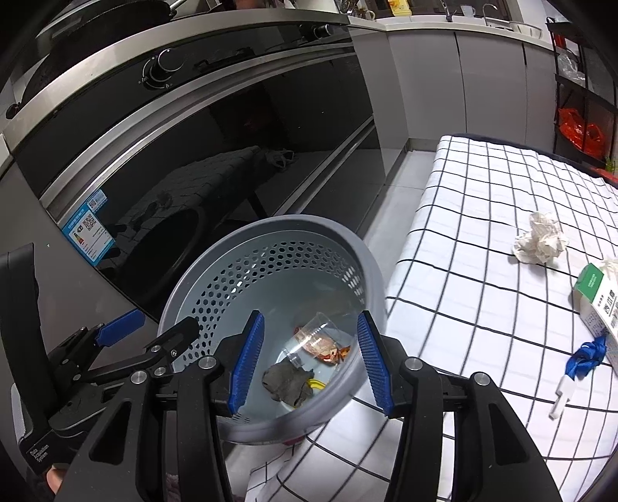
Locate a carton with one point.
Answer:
(596, 304)

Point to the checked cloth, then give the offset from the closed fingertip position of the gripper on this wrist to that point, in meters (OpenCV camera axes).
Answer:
(482,309), offset (0.152, 0.004, 0.039)

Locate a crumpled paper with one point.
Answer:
(539, 239)

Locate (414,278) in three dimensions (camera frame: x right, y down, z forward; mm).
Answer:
(100, 14, 211)

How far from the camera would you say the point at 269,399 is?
15.02 inches

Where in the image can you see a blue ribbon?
[584, 356]

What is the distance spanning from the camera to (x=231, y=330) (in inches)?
13.98

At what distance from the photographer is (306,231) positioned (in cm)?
29.4

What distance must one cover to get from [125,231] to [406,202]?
983 millimetres

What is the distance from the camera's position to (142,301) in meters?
0.269

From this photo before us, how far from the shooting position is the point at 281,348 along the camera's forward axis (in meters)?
0.459

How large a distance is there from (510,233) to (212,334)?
426 mm

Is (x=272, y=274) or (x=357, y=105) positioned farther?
(x=357, y=105)

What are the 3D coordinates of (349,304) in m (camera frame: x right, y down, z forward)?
(0.058, 0.059, 0.339)

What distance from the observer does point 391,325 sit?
189 mm

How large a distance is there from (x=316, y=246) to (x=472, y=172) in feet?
0.905

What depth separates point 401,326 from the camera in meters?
0.186

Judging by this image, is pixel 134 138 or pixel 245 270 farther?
pixel 245 270

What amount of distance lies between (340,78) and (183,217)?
1.898ft

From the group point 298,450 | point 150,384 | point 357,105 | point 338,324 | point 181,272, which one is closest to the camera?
point 150,384

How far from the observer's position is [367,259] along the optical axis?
0.707ft
